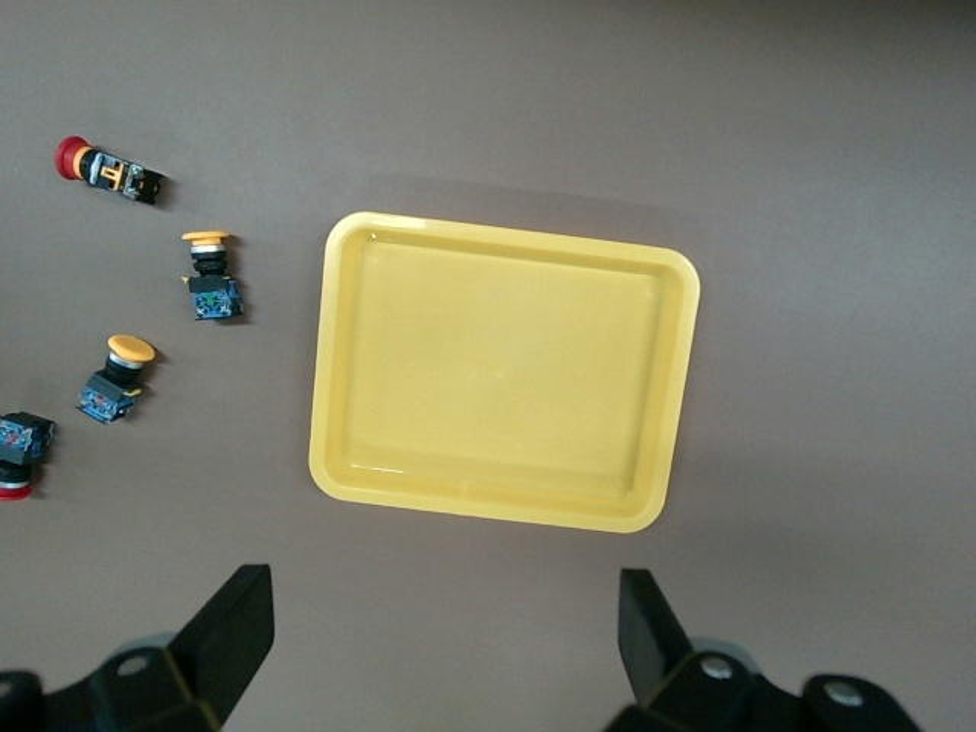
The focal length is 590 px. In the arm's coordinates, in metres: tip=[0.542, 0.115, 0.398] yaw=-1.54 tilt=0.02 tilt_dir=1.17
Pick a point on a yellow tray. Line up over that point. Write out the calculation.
Yellow tray: at (499, 369)
Going straight down, the gripper lands at: (485, 386)
Gap right in the picture: about 0.013 m
Gap up in the picture: about 0.016 m
Picture right, in the arm's axes = (cos(yaw), sin(yaw)) = (cos(-1.54), sin(-1.54)) = (0.031, -1.000)
Picture up, in the arm's axes = (-sin(yaw), cos(yaw)) = (1.000, 0.031)
Move = gap right * picture right + gap up * picture up = 0.013 * (0.031, -1.000) + 0.016 * (1.000, 0.031) = (0.016, -0.013) m
New position = tip + move = (0.542, 0.115) + (0.016, -0.013) = (0.558, 0.102) m
Distance to move = sqrt(0.016^2 + (-0.013)^2) = 0.021 m
Lined up before the move (within 0.02 m)? 0.021 >= 0.02, so no
